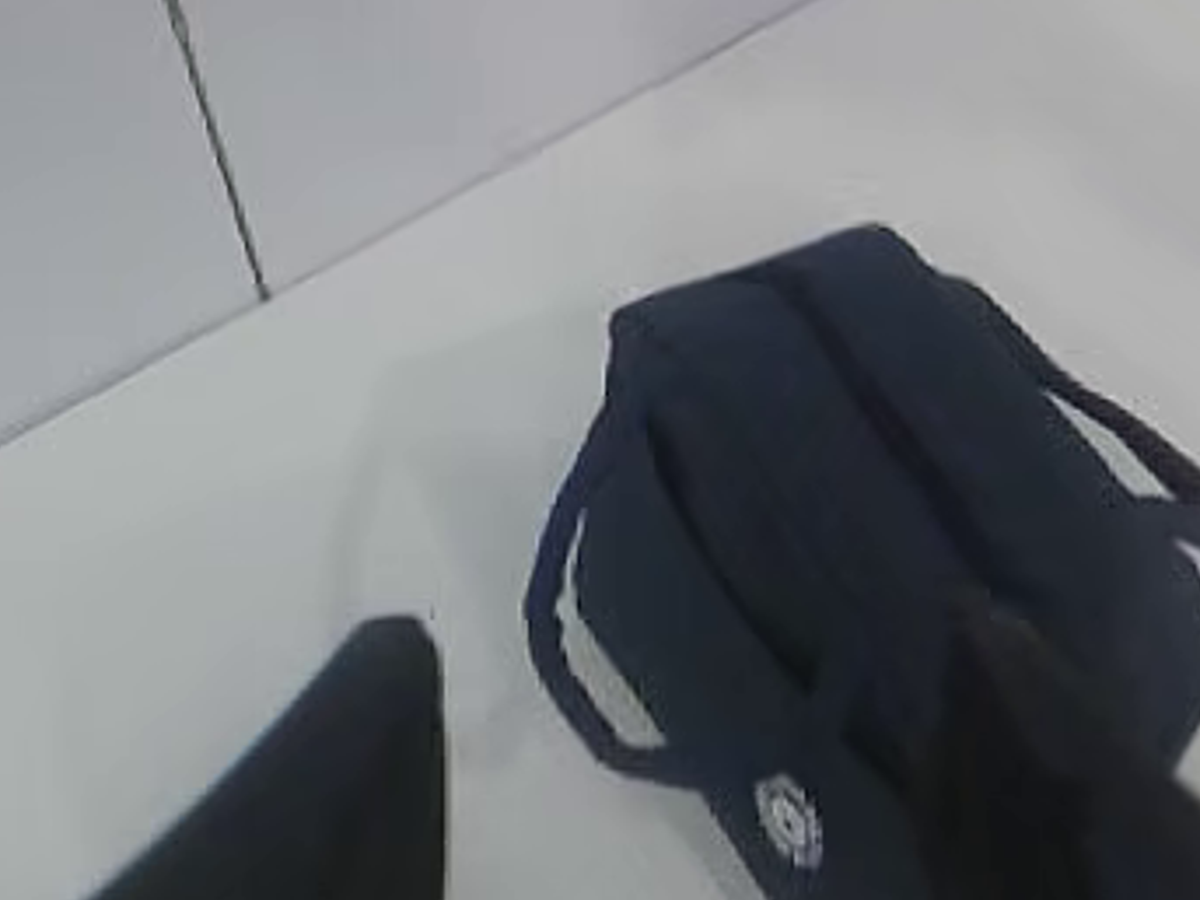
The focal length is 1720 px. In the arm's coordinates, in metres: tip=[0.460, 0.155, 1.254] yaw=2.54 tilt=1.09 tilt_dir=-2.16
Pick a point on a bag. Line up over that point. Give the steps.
Bag: at (897, 442)
Spot straight below the gripper: below the picture
Offset right in the picture: about 0.062 m
Offset up in the picture: about 0.260 m
Picture right, in the arm's axes = (cos(yaw), sin(yaw)) = (cos(2.54), sin(2.54)) = (-0.824, 0.566)
Picture up, in the arm's axes = (-sin(yaw), cos(yaw)) = (-0.566, -0.824)
Move = offset right * picture right + offset up * picture up = 0.062 * (-0.824, 0.566) + 0.260 * (-0.566, -0.824) = (-0.198, -0.179) m
Target = tip + move = (0.460, 0.155) + (-0.198, -0.179) = (0.262, -0.024) m
Distance to move = sqrt((-0.198)^2 + (-0.179)^2) = 0.267 m
Lined up to begin with (within 0.02 m)? 0.267 >= 0.02, so no
